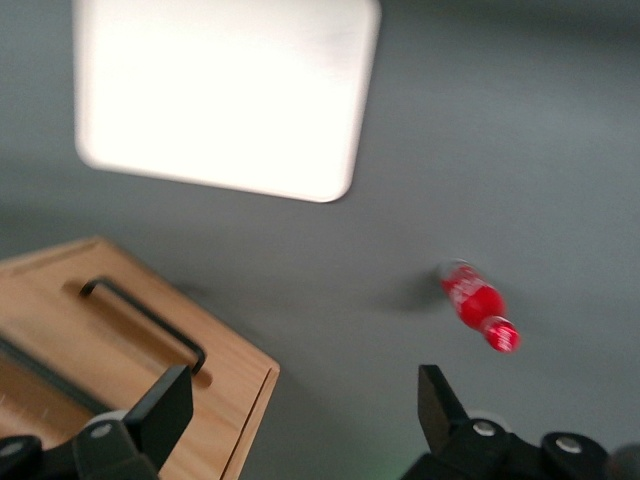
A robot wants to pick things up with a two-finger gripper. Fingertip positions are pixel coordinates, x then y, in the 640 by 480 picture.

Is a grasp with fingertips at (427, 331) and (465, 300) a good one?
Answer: No

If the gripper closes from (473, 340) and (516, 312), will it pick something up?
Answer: Yes

